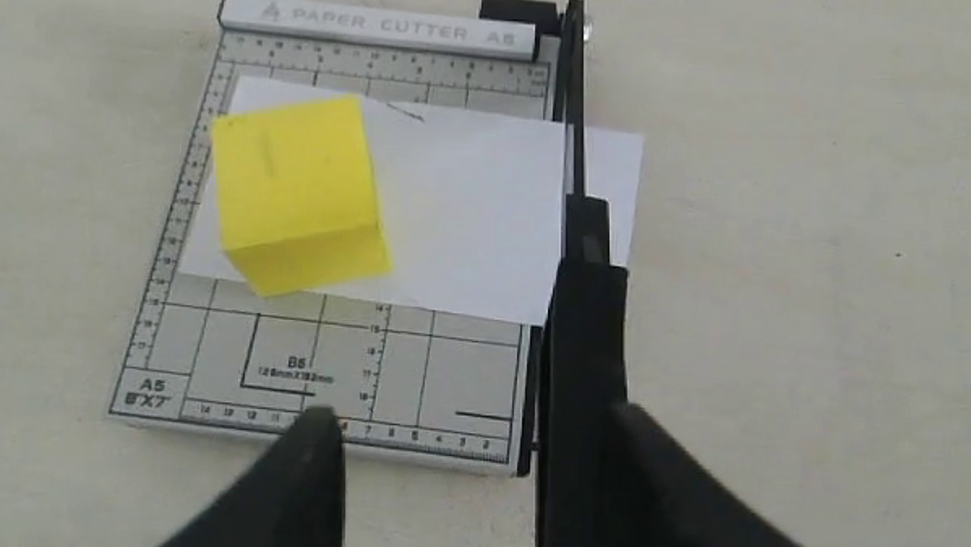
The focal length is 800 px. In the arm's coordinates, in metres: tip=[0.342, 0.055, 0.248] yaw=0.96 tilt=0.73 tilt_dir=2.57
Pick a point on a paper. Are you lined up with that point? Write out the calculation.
Paper: at (469, 180)
Where the gripper would land if lowered straight down: (482, 530)
Offset right in the picture ≈ -0.007 m
Offset up in the picture ≈ 0.154 m
Picture right, in the arm's axes = (cos(yaw), sin(yaw)) = (cos(0.96), sin(0.96)) = (0.574, 0.819)
Picture up, in the arm's axes = (-sin(yaw), cos(yaw)) = (-0.819, 0.574)
Move = offset right * picture right + offset up * picture up = -0.007 * (0.574, 0.819) + 0.154 * (-0.819, 0.574) = (-0.130, 0.083) m
Target = tip + move = (0.342, 0.055) + (-0.130, 0.083) = (0.212, 0.138) m
Length of the move = sqrt((-0.130)^2 + 0.083^2) = 0.154 m
Lined up (within 0.02 m)? 0.154 >= 0.02, so no
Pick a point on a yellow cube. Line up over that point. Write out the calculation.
Yellow cube: at (295, 192)
Where the gripper would land if lowered straight down: (482, 530)
Offset right in the picture ≈ -0.073 m
Offset up in the picture ≈ 0.120 m
Picture right, in the arm's axes = (cos(yaw), sin(yaw)) = (cos(0.96), sin(0.96)) = (0.574, 0.819)
Picture up, in the arm's axes = (-sin(yaw), cos(yaw)) = (-0.819, 0.574)
Move = offset right * picture right + offset up * picture up = -0.073 * (0.574, 0.819) + 0.120 * (-0.819, 0.574) = (-0.140, 0.009) m
Target = tip + move = (0.342, 0.055) + (-0.140, 0.009) = (0.202, 0.064) m
Length of the move = sqrt((-0.140)^2 + 0.009^2) = 0.140 m
Lined up before moving (within 0.02 m)? 0.140 >= 0.02, so no
